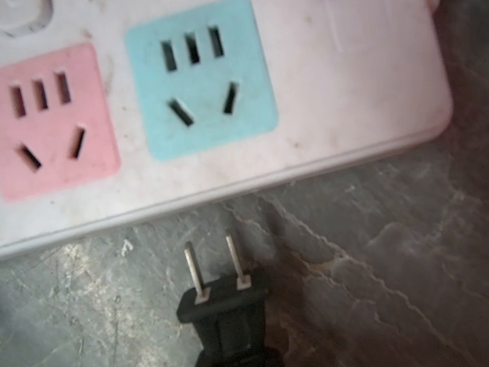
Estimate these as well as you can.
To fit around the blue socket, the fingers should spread 3.4 centimetres.
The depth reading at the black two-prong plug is 8.2 centimetres.
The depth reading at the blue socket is 7.8 centimetres.
